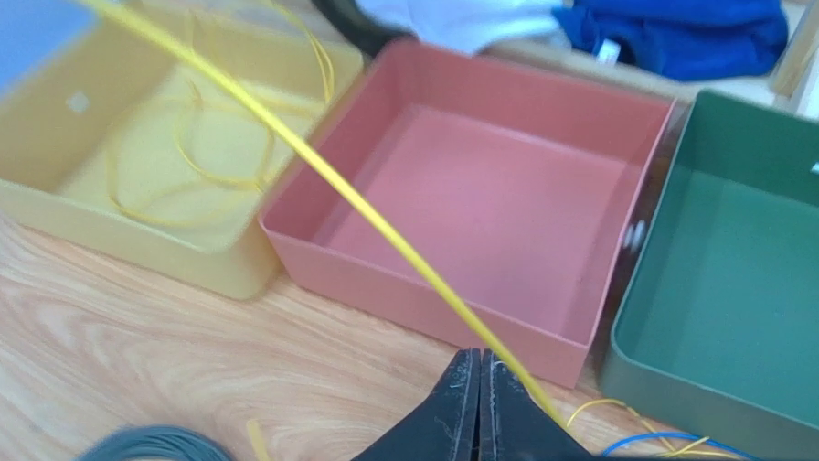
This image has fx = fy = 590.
What's the forward offset of the yellow tray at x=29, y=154 from the fingertips along the tool axis? Reply in plain English.
Depth-wise, along the approach, the yellow tray lies in front of the fingers by 24.5 cm.
Which way is the yellow tray, left or right of the gripper jaws? Reply in plain English.
To bring the tool in line with the yellow tray, nudge it left.
